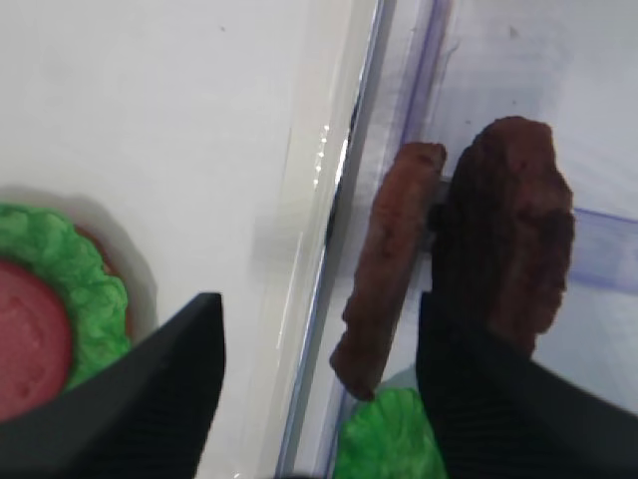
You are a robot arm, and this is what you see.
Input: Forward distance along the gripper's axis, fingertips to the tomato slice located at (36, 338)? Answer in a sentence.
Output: I'd say 6.8 centimetres.
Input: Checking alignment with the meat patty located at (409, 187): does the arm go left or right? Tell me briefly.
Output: Right, that's it.
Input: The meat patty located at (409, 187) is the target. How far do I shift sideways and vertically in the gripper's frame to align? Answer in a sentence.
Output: In the end effector's frame, pointing the fingers straight at the meat patty located at (409, 187) calls for a shift of 2.7 centimetres to the right and 2.5 centimetres up.
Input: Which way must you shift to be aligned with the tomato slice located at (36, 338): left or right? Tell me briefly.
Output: From what I can see, left.
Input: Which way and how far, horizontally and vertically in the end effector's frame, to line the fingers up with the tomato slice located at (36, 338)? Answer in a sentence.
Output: Move the gripper 11.7 centimetres to the left and 5.1 centimetres down.
